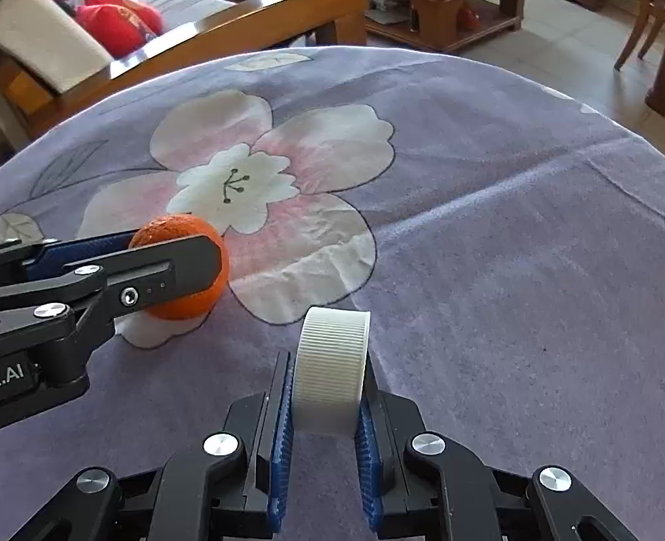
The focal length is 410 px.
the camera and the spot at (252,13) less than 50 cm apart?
no
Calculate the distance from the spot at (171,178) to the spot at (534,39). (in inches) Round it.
83 in
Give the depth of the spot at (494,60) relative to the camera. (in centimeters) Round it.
152 cm
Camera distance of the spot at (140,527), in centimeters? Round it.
6 cm
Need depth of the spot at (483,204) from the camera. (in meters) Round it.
0.17 m
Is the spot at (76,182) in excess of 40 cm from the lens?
no
